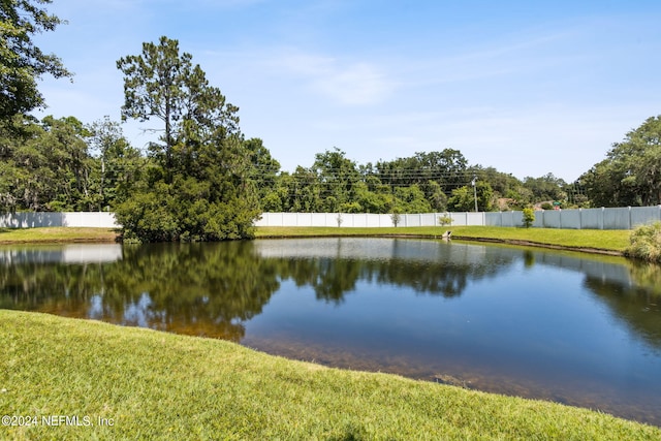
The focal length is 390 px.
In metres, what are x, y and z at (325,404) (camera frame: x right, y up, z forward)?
(-0.05, -2.14, 4.58)

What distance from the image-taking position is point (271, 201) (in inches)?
2263

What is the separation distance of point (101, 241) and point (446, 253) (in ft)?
105

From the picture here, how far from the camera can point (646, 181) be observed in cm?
3812

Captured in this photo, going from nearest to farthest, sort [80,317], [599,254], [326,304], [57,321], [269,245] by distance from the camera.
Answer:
1. [57,321]
2. [80,317]
3. [326,304]
4. [599,254]
5. [269,245]

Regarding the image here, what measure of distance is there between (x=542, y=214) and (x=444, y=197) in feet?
114

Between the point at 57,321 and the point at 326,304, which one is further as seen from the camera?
the point at 326,304

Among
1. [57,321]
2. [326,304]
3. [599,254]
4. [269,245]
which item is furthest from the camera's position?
[269,245]

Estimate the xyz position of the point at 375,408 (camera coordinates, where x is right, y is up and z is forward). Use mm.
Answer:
(518, -2166, 4531)

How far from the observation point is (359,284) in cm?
1565

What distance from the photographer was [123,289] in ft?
46.3

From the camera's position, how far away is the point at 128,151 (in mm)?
61875

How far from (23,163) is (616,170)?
65094 millimetres

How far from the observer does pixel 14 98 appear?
11.1 metres

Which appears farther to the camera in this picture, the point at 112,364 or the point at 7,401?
the point at 112,364

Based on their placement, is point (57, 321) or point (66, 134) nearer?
point (57, 321)

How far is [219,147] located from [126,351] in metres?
37.2

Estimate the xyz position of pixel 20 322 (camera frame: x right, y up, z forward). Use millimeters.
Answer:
(-5574, -1836, 7062)

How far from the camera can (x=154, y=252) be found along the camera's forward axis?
27.4 m

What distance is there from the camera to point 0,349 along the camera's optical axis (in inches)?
213

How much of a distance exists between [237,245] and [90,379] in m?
29.1

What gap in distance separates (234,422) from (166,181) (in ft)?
126

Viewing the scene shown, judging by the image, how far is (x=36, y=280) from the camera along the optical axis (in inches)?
622
